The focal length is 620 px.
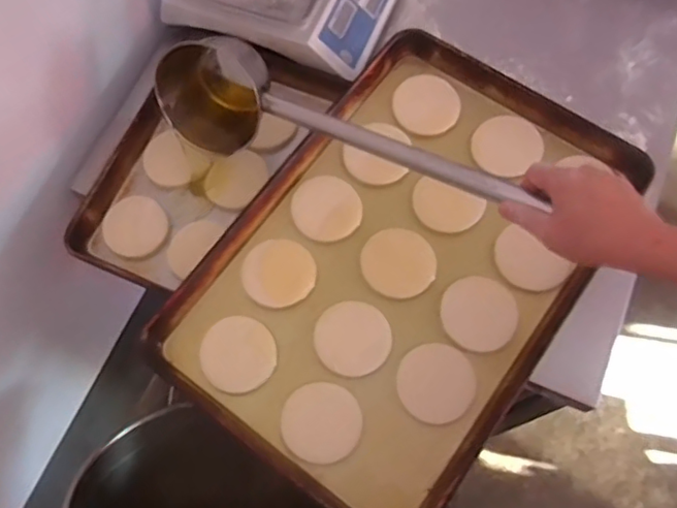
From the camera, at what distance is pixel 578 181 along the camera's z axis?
1.893 feet

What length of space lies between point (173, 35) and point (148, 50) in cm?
4.9

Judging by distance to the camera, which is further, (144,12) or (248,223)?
(144,12)

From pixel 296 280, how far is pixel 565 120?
0.43m

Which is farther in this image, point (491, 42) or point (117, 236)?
point (491, 42)

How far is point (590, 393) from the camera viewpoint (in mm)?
875

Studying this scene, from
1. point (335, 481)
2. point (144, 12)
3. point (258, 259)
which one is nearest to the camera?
point (335, 481)

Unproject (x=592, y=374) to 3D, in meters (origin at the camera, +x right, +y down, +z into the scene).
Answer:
(0.348, 0.166, 0.879)

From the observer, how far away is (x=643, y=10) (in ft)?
3.43

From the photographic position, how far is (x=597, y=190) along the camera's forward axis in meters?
0.56

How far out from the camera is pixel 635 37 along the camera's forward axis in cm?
102.4

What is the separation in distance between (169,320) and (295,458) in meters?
0.23

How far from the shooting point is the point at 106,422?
132.6cm

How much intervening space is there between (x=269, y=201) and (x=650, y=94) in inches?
24.27

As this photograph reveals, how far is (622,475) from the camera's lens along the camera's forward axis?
5.054ft

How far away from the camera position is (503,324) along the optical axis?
31.16 inches

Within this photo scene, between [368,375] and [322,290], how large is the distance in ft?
0.42

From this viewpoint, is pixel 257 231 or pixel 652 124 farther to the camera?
pixel 652 124

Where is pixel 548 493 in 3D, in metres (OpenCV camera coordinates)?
(0.502, 0.576, 1.528)

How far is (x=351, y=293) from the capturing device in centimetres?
83.0

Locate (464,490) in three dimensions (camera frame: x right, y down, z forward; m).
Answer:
(0.302, 0.572, 1.520)

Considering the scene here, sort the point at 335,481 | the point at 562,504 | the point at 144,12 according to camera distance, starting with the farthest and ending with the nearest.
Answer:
the point at 562,504 → the point at 144,12 → the point at 335,481

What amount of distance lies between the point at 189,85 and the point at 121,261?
26.7cm
